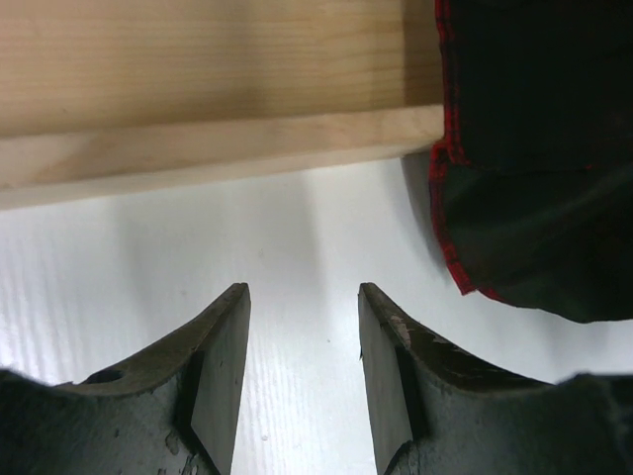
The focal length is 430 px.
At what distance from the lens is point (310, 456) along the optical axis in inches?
9.06

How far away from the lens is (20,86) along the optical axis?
174 mm

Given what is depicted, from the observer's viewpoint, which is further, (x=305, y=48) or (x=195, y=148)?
(x=305, y=48)

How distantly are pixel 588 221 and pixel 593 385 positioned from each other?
0.220 metres

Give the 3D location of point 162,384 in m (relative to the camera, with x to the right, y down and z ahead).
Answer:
(-0.024, 0.023, 0.065)

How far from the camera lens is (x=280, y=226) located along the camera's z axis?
0.227 metres

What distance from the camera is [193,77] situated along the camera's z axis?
0.204 meters

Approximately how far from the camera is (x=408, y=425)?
7.3 centimetres

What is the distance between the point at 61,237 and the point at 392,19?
0.707 ft

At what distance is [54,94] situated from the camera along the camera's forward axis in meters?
0.179

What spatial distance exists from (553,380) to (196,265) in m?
0.276

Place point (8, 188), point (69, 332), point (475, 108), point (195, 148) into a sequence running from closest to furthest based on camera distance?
point (8, 188), point (195, 148), point (69, 332), point (475, 108)

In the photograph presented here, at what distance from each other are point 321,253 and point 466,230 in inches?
3.19

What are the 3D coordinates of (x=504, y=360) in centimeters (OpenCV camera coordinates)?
(13.1, 8.6, 29.7)

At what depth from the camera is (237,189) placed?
218mm

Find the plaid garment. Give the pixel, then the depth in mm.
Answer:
(576, 148), 204 mm

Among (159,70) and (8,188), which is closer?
(8,188)

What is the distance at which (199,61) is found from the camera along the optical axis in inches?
8.11
